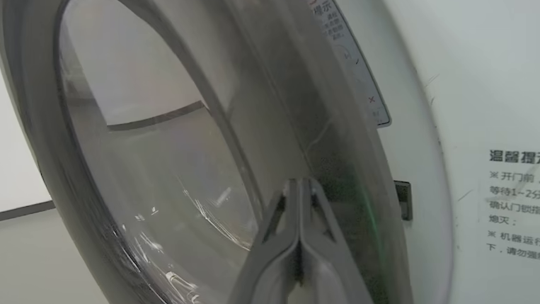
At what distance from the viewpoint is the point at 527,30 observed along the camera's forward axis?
14.6 centimetres

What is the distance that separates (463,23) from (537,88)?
4.7 cm

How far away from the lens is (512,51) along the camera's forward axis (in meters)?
0.15

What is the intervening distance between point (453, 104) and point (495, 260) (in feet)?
0.31

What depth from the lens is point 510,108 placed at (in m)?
0.16

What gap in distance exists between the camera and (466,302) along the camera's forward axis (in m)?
0.21

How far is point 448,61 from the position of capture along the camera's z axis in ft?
0.59

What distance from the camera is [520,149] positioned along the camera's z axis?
0.17 m

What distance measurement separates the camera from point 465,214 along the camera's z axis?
0.654 ft

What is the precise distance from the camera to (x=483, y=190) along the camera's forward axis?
188 millimetres

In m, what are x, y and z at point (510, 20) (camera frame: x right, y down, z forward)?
(0.107, -0.059, 0.149)

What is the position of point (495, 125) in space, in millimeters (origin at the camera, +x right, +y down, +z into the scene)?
(115, -14, 172)

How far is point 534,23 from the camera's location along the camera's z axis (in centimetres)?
14.3

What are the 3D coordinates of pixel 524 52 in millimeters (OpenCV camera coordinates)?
(114, -45, 149)

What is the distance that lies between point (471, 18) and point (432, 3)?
23 millimetres
